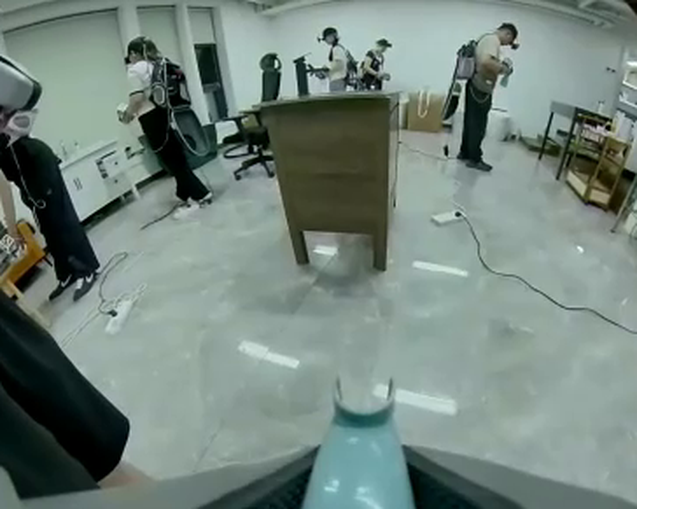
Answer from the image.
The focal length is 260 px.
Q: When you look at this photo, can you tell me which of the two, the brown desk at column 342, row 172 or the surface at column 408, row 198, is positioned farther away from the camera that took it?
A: The surface at column 408, row 198.
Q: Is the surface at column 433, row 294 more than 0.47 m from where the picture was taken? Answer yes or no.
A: Yes.
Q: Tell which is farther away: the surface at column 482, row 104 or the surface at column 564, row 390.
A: The surface at column 482, row 104.
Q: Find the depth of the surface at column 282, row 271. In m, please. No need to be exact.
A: Roughly 1.4 m.
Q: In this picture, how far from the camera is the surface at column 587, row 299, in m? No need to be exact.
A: Roughly 0.9 m.
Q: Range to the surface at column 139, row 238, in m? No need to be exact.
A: Roughly 2.1 m.
